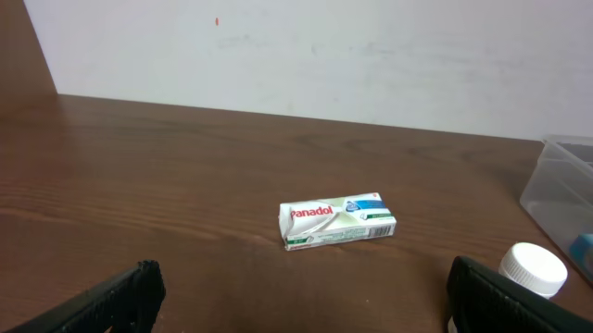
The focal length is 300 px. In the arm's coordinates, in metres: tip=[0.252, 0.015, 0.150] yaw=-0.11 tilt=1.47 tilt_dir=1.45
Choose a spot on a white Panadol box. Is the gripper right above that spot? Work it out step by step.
White Panadol box: at (335, 222)
Spot straight below the gripper: below the image
Error right in the image ~ 0.053 m
Error up in the image ~ 0.176 m
Image right, in the arm's axes = (cos(yaw), sin(yaw)) = (cos(-0.11), sin(-0.11)) = (0.994, -0.110)
Image up, in the arm's axes = (-sin(yaw), cos(yaw)) = (0.110, 0.994)
Move = error right * image right + error up * image up = 0.053 * (0.994, -0.110) + 0.176 * (0.110, 0.994) = (0.072, 0.169) m
New position = tip + move = (0.252, 0.015) + (0.072, 0.169) = (0.324, 0.184) m
Distance to move = sqrt(0.072**2 + 0.169**2) = 0.184 m
Lined up (within 0.02 m)? 0.184 >= 0.02, so no
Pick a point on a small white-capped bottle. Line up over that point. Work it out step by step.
Small white-capped bottle: at (532, 271)
Spot straight below the gripper: below the image
Error right in the image ~ 0.142 m
Error up in the image ~ 0.052 m
Image right, in the arm's axes = (cos(yaw), sin(yaw)) = (cos(-0.11), sin(-0.11)) = (0.994, -0.110)
Image up, in the arm's axes = (-sin(yaw), cos(yaw)) = (0.110, 0.994)
Move = error right * image right + error up * image up = 0.142 * (0.994, -0.110) + 0.052 * (0.110, 0.994) = (0.147, 0.036) m
New position = tip + move = (0.252, 0.015) + (0.147, 0.036) = (0.399, 0.051) m
Distance to move = sqrt(0.147**2 + 0.036**2) = 0.151 m
Lined up to begin with (within 0.02 m)? 0.151 >= 0.02, so no
